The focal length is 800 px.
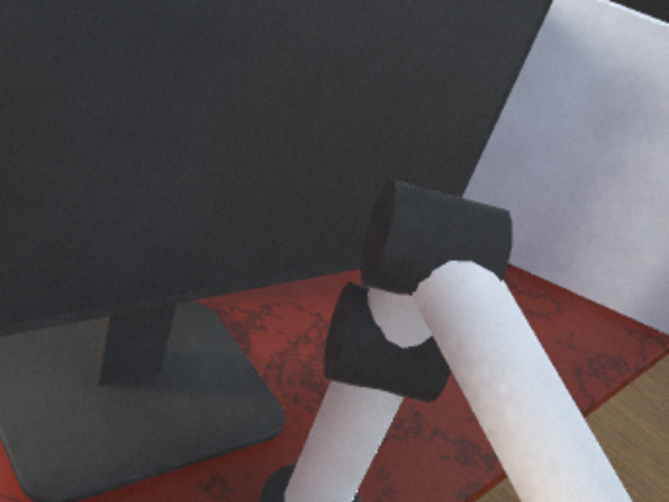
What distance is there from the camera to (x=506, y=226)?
1.368 ft

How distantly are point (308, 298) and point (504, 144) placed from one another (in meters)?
0.291

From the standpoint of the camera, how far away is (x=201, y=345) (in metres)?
0.694

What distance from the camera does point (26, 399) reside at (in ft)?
1.932

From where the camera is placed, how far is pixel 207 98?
0.496 meters

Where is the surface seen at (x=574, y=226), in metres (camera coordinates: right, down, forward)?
(0.272, -0.026, 0.928)

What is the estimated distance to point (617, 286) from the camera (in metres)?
0.945

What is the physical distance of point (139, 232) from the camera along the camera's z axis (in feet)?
1.744

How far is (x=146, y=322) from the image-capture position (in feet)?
1.988

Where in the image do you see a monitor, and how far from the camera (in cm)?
(14, 35), 40.2 cm

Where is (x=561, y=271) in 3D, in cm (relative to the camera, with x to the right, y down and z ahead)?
(26.6, 2.6, 95.9)

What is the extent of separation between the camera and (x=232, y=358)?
69.2cm
